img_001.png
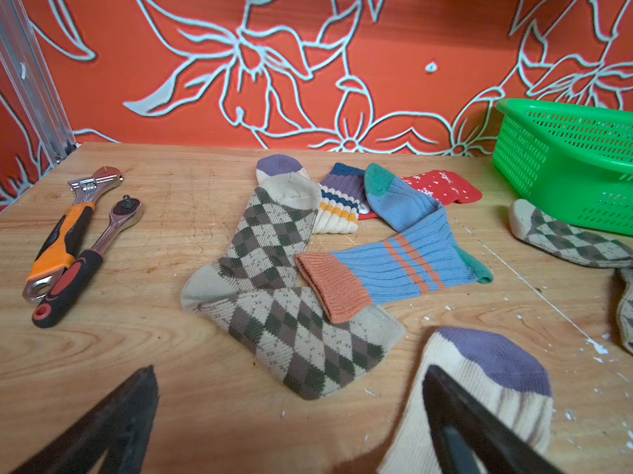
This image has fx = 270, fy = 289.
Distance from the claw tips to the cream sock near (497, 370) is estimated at 18 cm.
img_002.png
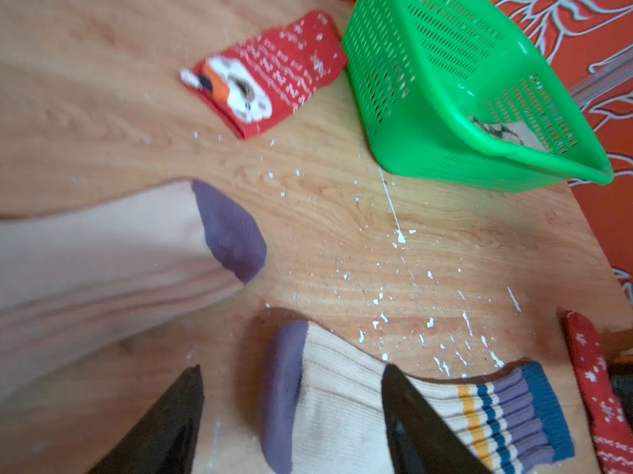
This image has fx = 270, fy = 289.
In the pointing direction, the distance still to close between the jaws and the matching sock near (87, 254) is 6 cm.
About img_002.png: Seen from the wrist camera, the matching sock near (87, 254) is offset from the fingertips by 11 cm to the left.
